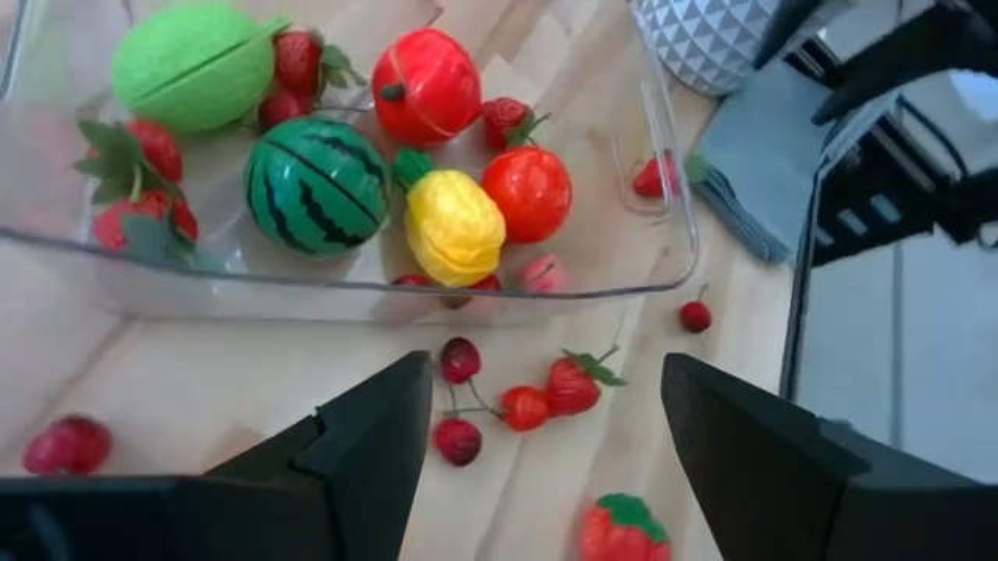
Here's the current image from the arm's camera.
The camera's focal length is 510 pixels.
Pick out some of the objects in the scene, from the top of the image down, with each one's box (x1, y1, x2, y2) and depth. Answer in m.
clear plastic bin: [0, 0, 699, 324]; 0.396 m
white patterned pot: [639, 0, 850, 97]; 0.412 m
light green toy fruit: [112, 3, 290, 132]; 0.204 m
red toy tomato: [371, 28, 482, 148]; 0.250 m
red toy strawberry: [273, 30, 366, 100]; 0.247 m
blue gray cloth: [691, 61, 830, 263]; 0.457 m
red toy strawberry: [257, 89, 312, 132]; 0.244 m
red toy strawberry: [480, 97, 550, 151]; 0.298 m
green toy watermelon: [243, 117, 388, 257]; 0.202 m
red toy strawberry: [75, 120, 182, 204]; 0.196 m
red toy tomato: [482, 146, 572, 243]; 0.271 m
yellow toy pineapple: [393, 150, 505, 287]; 0.239 m
red toy strawberry: [632, 151, 680, 198]; 0.373 m
red toy strawberry: [678, 285, 713, 333]; 0.348 m
red toy strawberry: [440, 337, 482, 385]; 0.255 m
red toy strawberry: [546, 346, 625, 416]; 0.271 m
red toy strawberry: [501, 386, 550, 432]; 0.260 m
red toy strawberry: [22, 415, 112, 475]; 0.174 m
red toy strawberry: [432, 418, 482, 468]; 0.242 m

